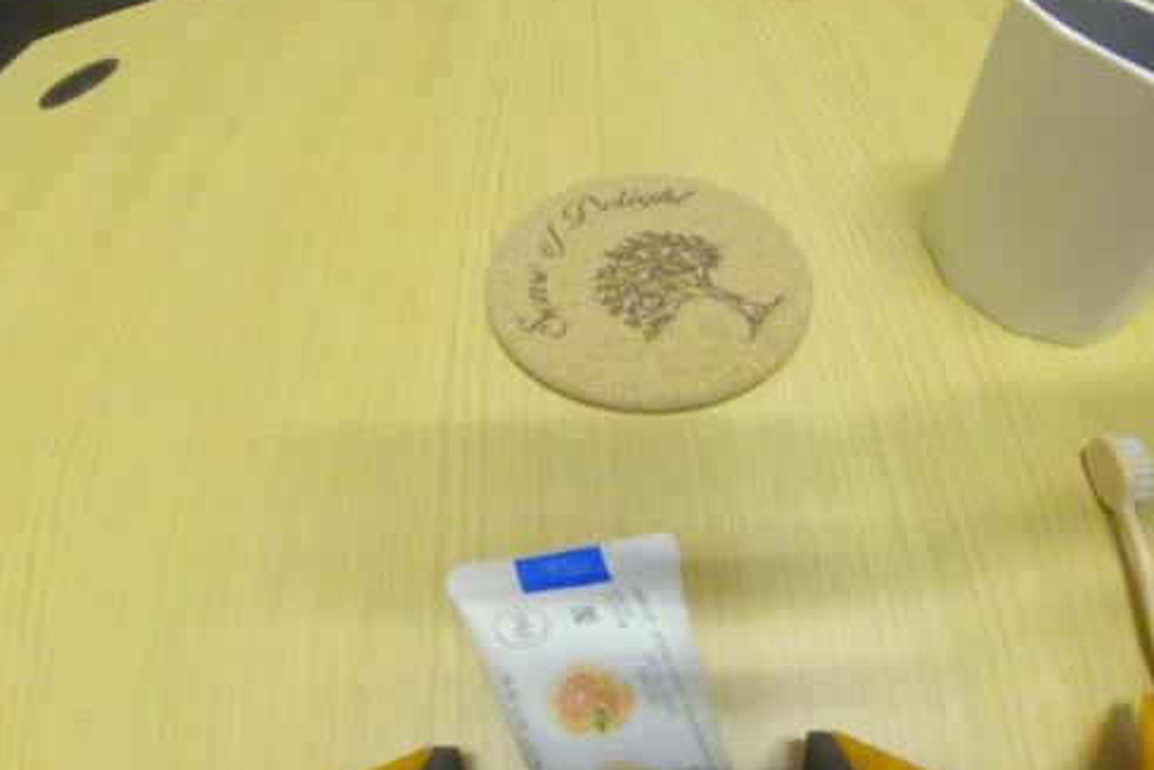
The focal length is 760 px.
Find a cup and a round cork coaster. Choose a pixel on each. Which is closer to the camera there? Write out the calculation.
Cup: pixel (1124, 114), depth: about 13.8 cm
Round cork coaster: pixel (650, 280), depth: about 22.0 cm
Compare the depths: 13.8 < 22.0
Answer: cup
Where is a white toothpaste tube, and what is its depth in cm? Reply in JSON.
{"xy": [577, 612], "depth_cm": 16.4}
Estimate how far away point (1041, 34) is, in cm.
14.2
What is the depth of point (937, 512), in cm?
18.5
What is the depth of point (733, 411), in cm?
20.0
